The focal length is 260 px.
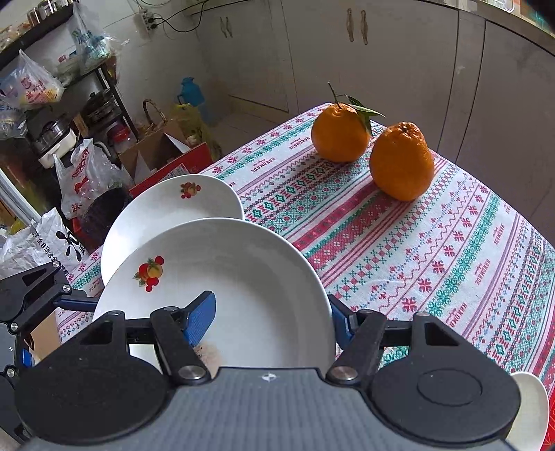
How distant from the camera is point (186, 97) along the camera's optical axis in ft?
4.666

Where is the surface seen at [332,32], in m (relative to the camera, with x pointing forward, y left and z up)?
(0.754, -0.251, 0.812)

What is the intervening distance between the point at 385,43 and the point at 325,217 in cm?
82.1

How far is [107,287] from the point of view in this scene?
0.536ft

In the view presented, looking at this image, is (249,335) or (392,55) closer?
(249,335)

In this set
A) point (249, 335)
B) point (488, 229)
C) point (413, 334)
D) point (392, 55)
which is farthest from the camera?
point (392, 55)

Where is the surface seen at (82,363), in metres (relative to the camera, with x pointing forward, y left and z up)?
(0.050, 0.050, -0.034)

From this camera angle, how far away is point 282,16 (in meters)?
0.835

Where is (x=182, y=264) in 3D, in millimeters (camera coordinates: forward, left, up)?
(180, 62, -19)

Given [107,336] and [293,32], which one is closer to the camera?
[107,336]

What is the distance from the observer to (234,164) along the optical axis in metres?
0.375

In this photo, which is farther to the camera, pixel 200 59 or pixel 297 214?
pixel 200 59

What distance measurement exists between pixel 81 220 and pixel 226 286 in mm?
1278

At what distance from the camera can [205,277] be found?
0.175 m

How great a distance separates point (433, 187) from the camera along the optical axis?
28.9 centimetres

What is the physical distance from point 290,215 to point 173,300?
17.4 cm

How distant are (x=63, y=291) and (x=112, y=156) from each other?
140.6 cm

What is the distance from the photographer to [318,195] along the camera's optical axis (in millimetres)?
312

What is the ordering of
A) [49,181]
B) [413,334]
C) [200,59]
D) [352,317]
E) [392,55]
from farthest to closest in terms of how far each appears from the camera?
[200,59]
[49,181]
[392,55]
[352,317]
[413,334]

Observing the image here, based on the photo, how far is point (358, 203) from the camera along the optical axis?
296 millimetres

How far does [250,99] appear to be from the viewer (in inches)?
58.29

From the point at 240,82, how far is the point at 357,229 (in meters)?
1.544

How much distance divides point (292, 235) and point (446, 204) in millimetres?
204
